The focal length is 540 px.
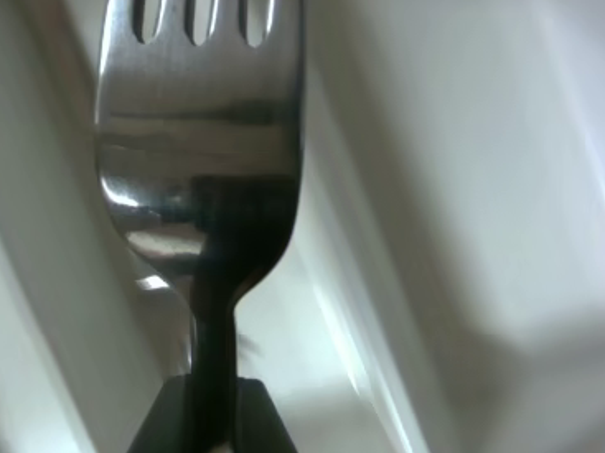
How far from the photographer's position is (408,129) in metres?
0.20

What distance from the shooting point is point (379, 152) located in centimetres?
19.8

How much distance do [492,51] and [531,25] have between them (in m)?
0.01

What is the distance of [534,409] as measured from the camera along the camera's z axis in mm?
214

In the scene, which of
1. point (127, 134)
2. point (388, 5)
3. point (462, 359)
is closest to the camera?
point (127, 134)

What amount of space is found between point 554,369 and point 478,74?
0.11m

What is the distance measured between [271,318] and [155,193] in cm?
14.5

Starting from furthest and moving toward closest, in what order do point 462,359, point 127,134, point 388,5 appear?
point 462,359 → point 388,5 → point 127,134

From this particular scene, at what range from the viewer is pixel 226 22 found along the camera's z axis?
6.7 centimetres

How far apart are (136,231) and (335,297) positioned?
0.14 meters

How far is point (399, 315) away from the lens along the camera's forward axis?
8.20 inches

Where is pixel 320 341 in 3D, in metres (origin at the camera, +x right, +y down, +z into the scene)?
(0.006, 0.044, 0.211)

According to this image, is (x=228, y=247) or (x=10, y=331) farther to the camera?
(x=10, y=331)

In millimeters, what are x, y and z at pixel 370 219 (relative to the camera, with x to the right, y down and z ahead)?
(24, -3, 202)

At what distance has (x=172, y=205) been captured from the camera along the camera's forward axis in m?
0.07

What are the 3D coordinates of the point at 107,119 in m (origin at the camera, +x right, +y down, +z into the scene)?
(-0.026, -0.014, 0.068)

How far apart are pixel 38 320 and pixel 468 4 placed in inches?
7.48

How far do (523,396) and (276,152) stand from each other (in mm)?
180

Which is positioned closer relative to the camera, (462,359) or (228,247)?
(228,247)

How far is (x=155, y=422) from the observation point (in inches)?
2.88

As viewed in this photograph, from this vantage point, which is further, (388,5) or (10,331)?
(10,331)

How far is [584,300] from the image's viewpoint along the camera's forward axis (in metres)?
0.21

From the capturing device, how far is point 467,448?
0.712 ft
